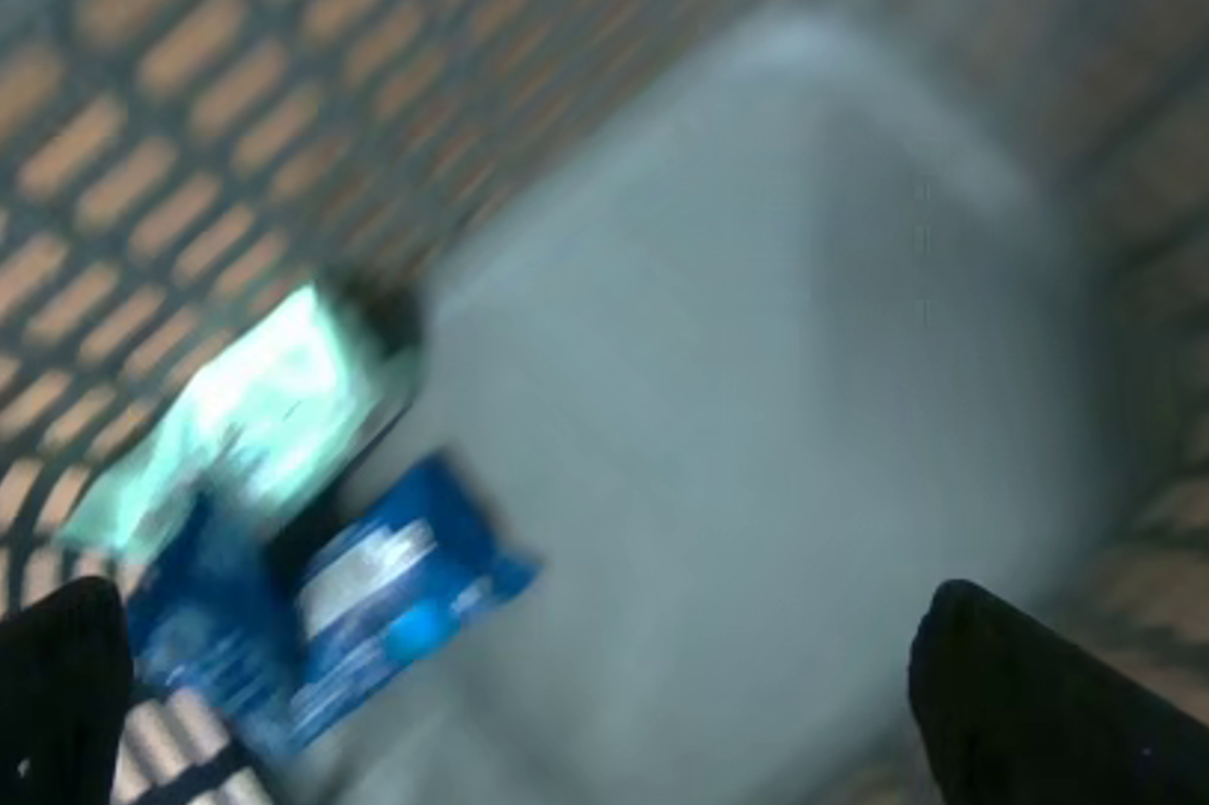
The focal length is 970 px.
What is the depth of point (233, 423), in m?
0.32
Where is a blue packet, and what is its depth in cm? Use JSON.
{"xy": [286, 660], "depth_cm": 32.6}
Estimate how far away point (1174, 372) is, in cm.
32.5
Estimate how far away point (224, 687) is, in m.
0.31
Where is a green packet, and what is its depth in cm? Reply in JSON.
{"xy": [301, 393], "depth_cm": 32.9}
